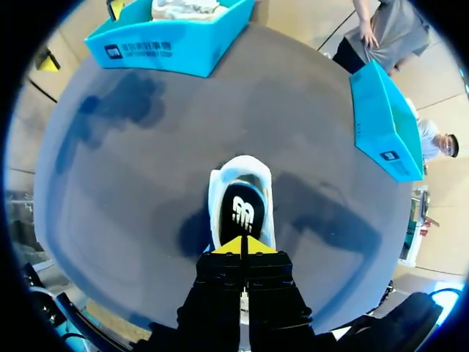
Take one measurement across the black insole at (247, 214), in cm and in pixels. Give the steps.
Real span ≈ 5.1 cm
Opposite edges: (221, 213), (264, 216)
Span in pixels = √((264 - 221)² + (216 - 213)²) = 43 px
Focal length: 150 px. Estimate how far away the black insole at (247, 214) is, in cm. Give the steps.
Depth = focal length · real span / span in pixels = 150 · 5.1 / 43 = 17.8 cm
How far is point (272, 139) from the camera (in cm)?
28.7
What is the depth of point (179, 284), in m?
0.230
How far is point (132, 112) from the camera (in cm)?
23.1
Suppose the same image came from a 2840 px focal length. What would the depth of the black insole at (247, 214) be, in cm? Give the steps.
Depth = focal length · real span / span in pixels = 2840 · 5.1 / 43 = 336.8 cm
